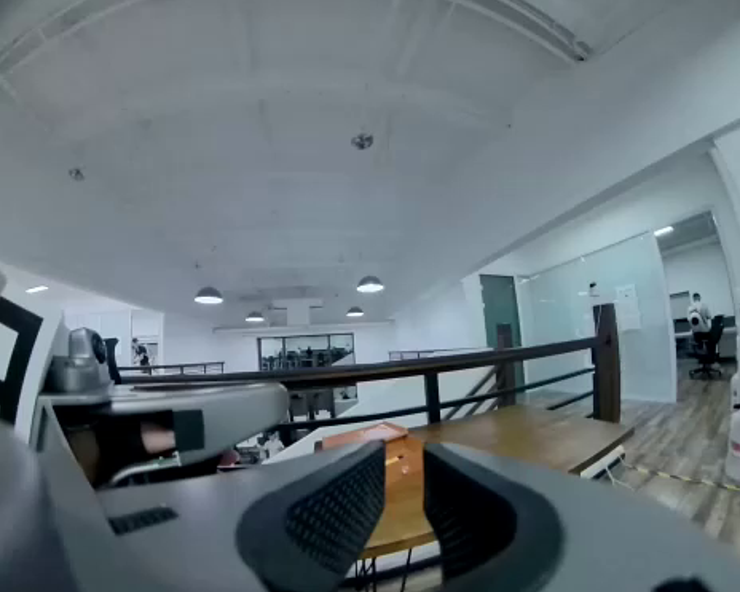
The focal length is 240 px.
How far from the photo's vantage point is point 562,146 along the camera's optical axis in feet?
5.074

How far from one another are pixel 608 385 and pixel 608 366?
0.140m

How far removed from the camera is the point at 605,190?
4.036 feet

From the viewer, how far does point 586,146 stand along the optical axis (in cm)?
132.2

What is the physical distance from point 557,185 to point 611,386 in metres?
1.713

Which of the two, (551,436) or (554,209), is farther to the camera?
(554,209)

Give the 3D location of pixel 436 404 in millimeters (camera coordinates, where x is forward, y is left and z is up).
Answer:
(938, -275, -464)

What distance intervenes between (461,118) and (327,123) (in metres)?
1.355

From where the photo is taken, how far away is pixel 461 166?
110.64 inches

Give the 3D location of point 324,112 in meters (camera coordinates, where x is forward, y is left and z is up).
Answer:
(2.159, 0.497, 1.806)

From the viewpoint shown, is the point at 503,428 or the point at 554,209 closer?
the point at 503,428

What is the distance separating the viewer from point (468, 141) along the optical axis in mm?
2356

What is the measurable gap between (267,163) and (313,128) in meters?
0.761

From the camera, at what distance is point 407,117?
220.0 cm

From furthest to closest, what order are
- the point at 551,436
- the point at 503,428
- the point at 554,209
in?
1. the point at 554,209
2. the point at 503,428
3. the point at 551,436

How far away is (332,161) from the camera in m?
2.815

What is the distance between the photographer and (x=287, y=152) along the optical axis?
2630mm

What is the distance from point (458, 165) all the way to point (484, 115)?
0.777 meters

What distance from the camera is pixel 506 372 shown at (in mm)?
2342

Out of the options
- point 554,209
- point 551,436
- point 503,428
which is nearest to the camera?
point 551,436

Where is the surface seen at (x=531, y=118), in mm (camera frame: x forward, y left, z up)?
(1805, -1479, 1809)

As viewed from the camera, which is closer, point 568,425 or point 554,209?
point 568,425

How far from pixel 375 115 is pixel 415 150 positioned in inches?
25.09
